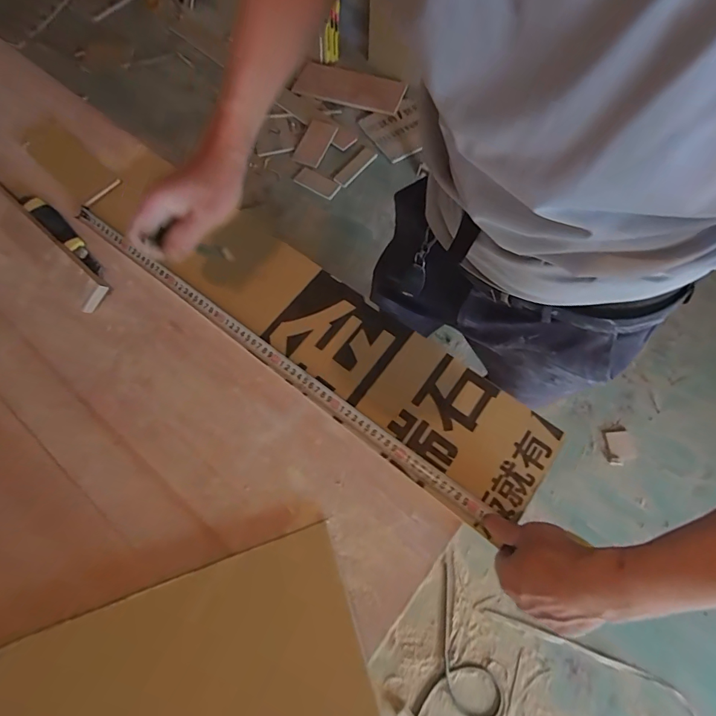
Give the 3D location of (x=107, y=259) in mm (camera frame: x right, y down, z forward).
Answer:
(-363, -146, 626)

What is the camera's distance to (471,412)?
0.527 metres

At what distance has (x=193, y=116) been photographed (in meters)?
1.621

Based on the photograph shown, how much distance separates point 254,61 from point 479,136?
258mm

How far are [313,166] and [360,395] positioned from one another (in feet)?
4.252

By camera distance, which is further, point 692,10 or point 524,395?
point 524,395

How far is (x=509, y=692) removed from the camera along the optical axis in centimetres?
104.9

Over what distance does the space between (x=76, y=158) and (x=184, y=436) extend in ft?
1.680

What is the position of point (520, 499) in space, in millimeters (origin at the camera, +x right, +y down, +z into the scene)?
(187, 159, 493)

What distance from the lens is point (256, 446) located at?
53.4 centimetres

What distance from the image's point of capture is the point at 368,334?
568 millimetres

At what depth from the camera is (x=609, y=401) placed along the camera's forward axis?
1240 millimetres

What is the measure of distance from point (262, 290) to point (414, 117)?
1364 millimetres

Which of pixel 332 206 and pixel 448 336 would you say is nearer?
pixel 448 336

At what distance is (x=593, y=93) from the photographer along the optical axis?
20.2 cm

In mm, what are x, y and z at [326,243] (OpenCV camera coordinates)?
(-111, -417, 1514)

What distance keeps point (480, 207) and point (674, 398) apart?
1.228 m

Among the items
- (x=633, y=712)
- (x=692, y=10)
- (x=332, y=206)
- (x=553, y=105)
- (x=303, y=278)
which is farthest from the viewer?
(x=332, y=206)

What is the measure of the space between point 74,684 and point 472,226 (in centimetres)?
59.7

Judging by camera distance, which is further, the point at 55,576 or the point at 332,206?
the point at 332,206

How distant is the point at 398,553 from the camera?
1.604 feet

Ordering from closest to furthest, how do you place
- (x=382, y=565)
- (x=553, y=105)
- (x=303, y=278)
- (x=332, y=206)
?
(x=553, y=105), (x=382, y=565), (x=303, y=278), (x=332, y=206)

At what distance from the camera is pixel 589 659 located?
1041 mm
